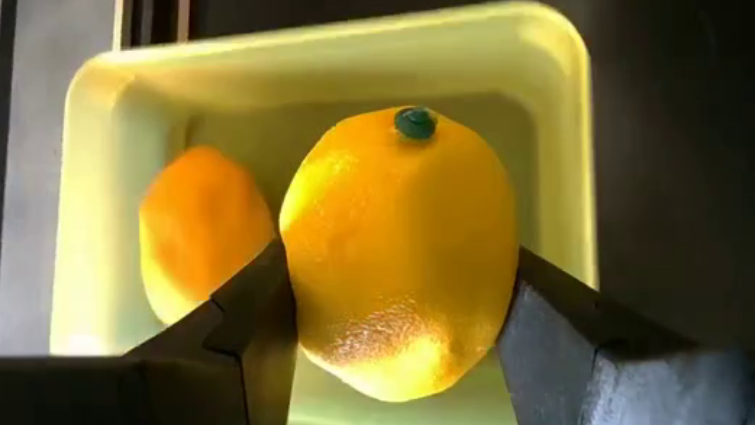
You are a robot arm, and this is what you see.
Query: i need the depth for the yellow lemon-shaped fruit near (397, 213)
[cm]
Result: 7.8cm.
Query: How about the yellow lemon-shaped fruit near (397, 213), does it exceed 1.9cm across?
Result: Yep.
